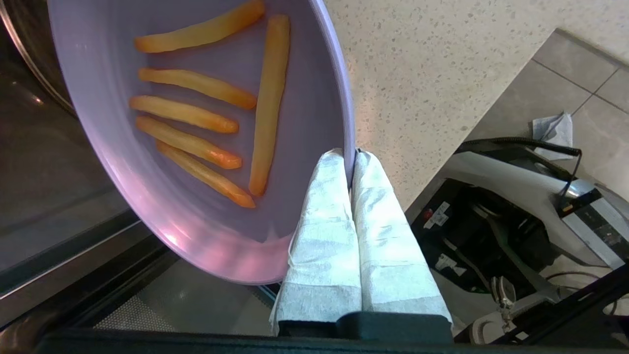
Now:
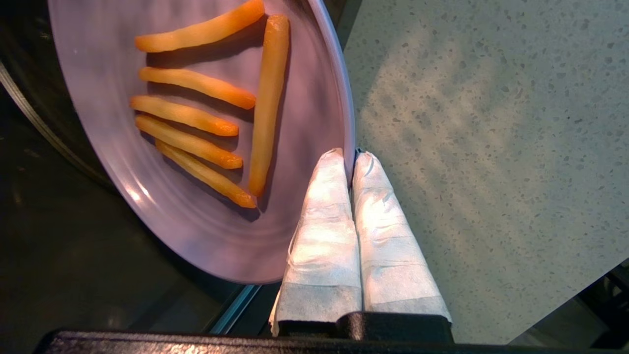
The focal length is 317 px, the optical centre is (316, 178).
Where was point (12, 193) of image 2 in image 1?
[2, 107]
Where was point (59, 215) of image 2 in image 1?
[36, 128]
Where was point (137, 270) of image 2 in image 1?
[87, 172]
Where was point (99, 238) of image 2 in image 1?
[63, 148]
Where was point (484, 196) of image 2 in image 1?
hidden
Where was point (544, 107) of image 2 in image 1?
[364, 78]
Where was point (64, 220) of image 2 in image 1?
[39, 132]
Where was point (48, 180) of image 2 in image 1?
[31, 105]
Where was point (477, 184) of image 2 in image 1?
hidden
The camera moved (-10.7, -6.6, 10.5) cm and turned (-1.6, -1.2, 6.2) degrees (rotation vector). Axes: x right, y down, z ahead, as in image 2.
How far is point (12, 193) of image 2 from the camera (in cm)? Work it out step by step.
Same point in image 1: (2, 107)
Lens distortion: small
Corrected for the turn = (2, 107) rotated by (1.6, 1.2, -6.2) degrees = (7, 133)
Parallax in y = 133 - 193 = -60 px
Pixels from centre = 133 - 178 = -45 px
Depth = (focal length * move down - pixels from centre * move ahead) / parallax = (317 * (-6.6) - (-45) * 10.5) / (-60) = (-2092.2 - (-472.5)) / (-60) = -1619.7 / (-60) = 27.0 cm
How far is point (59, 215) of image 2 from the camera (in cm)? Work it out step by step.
Same point in image 1: (36, 128)
Lens distortion: small
Corrected for the turn = (36, 128) rotated by (1.6, 1.2, -6.2) degrees = (43, 150)
Parallax in y = 150 - 215 = -65 px
Pixels from centre = 150 - 178 = -28 px
Depth = (focal length * move down - pixels from centre * move ahead) / parallax = (317 * (-6.6) - (-28) * 10.5) / (-65) = (-2092.2 - (-294)) / (-65) = -1798.2 / (-65) = 27.7 cm
